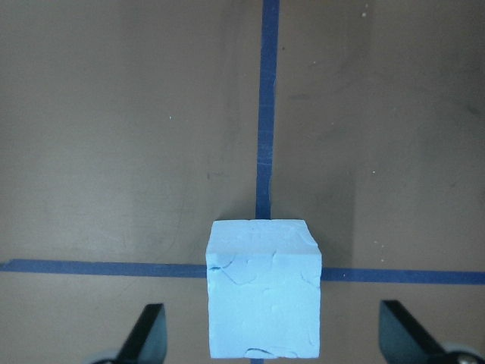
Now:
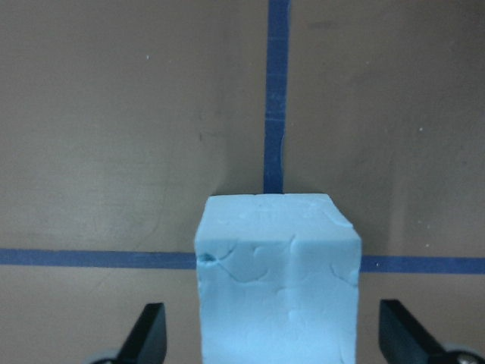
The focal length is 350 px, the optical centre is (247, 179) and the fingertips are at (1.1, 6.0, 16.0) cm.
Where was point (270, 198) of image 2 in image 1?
[261, 223]
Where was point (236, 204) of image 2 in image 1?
[235, 227]
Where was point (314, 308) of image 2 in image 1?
[289, 303]
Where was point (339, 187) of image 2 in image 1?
[313, 215]
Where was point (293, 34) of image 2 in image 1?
[278, 103]
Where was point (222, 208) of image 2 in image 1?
[224, 230]
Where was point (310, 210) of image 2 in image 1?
[289, 232]
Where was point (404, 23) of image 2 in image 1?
[358, 96]
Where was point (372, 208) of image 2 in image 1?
[339, 231]
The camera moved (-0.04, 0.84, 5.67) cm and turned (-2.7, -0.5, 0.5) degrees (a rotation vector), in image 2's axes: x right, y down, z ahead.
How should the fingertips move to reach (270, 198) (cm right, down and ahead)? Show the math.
Match in image 1: (261, 223)
Lens distortion: small
Without the rotation = (261, 223) rotated by (2.7, 0.5, -0.5) degrees = (264, 206)
Shift in y = 206 − 198 = 8 px, too small to triangulate
Depth by eye ≈ 17.4 cm
Right of the camera = (x − centre x) × depth ÷ focal length = (270 − 247) × 17.4 ÷ 350 = 1.1 cm
Down from the camera = (y − centre y) × depth ÷ focal length = (198 − 179) × 17.4 ÷ 350 = 0.9 cm
Offset = (right, down, depth) − fingertips = (1.1, 0.9, 17.4) − (1.1, 6.0, 16.0) = (0.0, -5.1, 1.4) cm
Between the fingers? no
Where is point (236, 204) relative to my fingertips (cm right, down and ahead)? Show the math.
Match in image 1: (235, 227)
Lens distortion: small
Without the rotation = (235, 227) rotated by (2.7, 0.5, -0.5) degrees = (238, 210)
Shift in y = 210 − 204 = 6 px, too small to triangulate
Depth by eye ≈ 16.6 cm
Right of the camera = (x − centre x) × depth ÷ focal length = (236 − 247) × 16.6 ÷ 350 = -0.5 cm
Down from the camera = (y − centre y) × depth ÷ focal length = (204 − 179) × 16.6 ÷ 350 = 1.2 cm
Offset = (right, down, depth) − fingertips = (-0.5, 1.2, 16.6) − (1.1, 6.0, 16.0) = (-1.6, -4.8, 0.6) cm
Between the fingers? no
